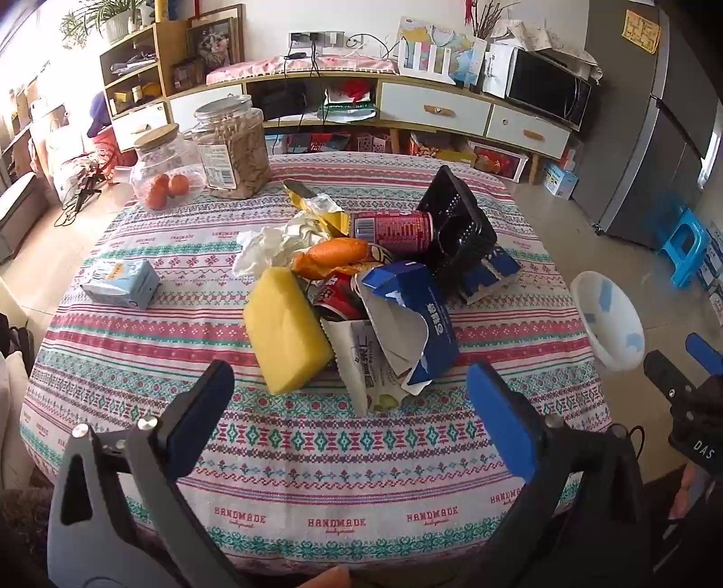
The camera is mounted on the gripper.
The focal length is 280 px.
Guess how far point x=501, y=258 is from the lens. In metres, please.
0.297 metres
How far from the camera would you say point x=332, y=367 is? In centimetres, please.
23.1 centimetres
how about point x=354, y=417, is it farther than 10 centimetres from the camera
Yes
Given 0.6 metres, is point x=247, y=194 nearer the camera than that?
Yes
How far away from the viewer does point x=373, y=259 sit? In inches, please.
9.9 inches
